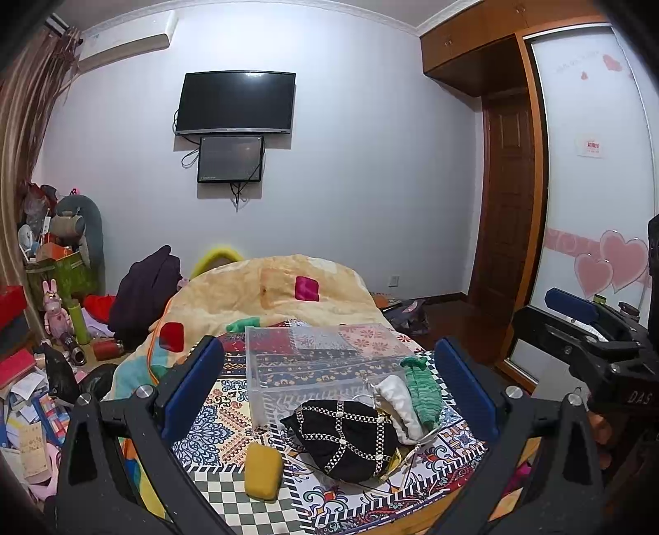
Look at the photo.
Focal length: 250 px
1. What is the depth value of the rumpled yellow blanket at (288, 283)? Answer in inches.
32.4 inches
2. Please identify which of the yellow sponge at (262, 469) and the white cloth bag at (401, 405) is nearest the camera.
the yellow sponge
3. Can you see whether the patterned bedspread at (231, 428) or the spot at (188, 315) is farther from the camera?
the spot at (188, 315)
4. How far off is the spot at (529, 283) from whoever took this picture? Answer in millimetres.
1002 millimetres
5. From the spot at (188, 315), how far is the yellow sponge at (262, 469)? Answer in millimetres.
590 millimetres
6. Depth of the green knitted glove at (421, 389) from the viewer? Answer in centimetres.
27.2 centimetres
